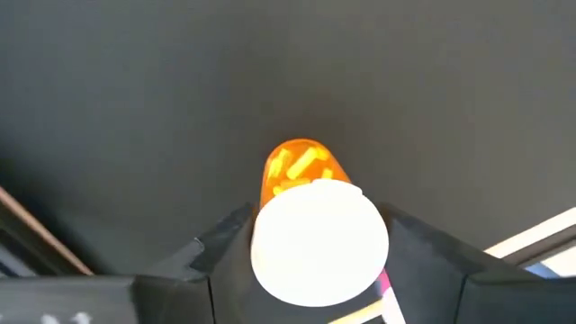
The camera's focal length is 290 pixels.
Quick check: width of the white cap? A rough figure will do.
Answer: 0.04m
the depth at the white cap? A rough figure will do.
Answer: 0.09m
